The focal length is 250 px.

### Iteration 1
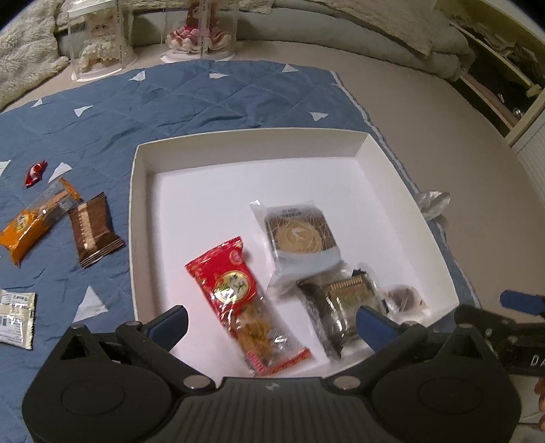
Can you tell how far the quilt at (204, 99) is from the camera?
Close to 14.6 inches.

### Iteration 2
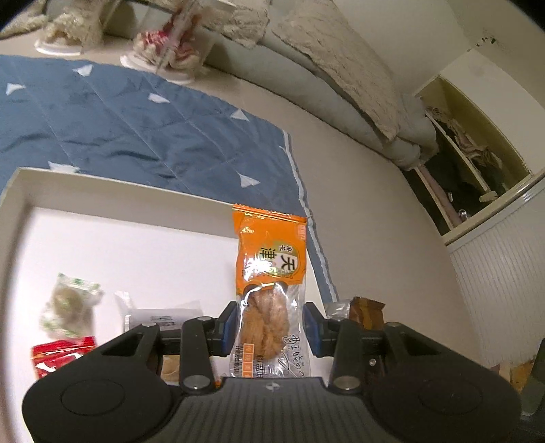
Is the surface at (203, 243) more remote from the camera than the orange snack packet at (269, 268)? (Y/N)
Y
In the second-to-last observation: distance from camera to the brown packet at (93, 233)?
Depth: 9.0 inches.
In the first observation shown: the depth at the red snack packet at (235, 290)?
I'd say 8.4 inches.
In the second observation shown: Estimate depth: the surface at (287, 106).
About 28.8 inches from the camera.
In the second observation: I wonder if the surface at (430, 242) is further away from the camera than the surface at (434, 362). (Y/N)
Y
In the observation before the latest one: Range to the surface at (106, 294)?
8.6 inches from the camera.
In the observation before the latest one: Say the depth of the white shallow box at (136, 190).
9.1 inches from the camera.
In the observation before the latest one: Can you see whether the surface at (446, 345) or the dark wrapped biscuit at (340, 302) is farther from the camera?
It would be the dark wrapped biscuit at (340, 302).
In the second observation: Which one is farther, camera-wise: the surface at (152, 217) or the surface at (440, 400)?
The surface at (152, 217) lies farther out.
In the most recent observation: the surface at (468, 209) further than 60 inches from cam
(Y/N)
N
